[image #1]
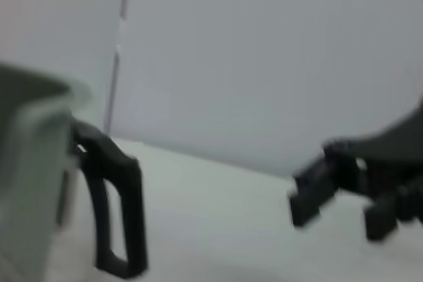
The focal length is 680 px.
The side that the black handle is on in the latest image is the left.
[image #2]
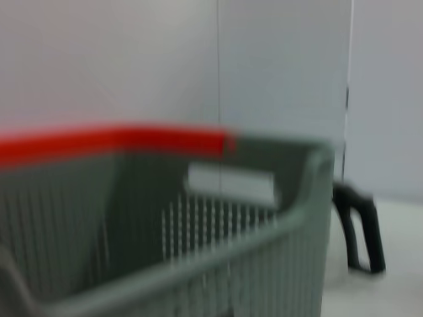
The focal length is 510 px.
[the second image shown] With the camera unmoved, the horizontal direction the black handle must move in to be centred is left.
